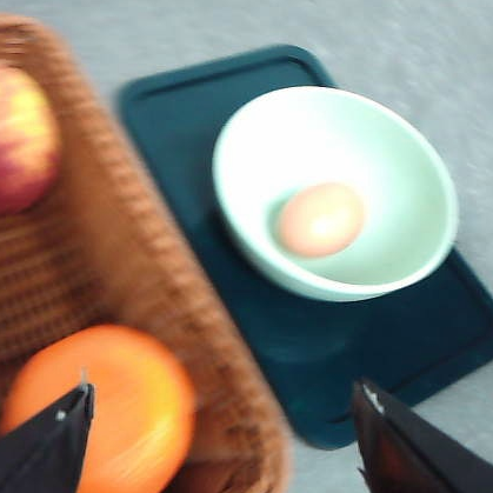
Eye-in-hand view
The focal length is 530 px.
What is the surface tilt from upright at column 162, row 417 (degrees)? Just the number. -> 67
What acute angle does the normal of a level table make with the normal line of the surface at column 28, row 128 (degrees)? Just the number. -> 50
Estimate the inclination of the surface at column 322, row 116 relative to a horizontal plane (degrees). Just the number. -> 65
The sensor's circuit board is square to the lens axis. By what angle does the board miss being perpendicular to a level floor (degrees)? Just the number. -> 58
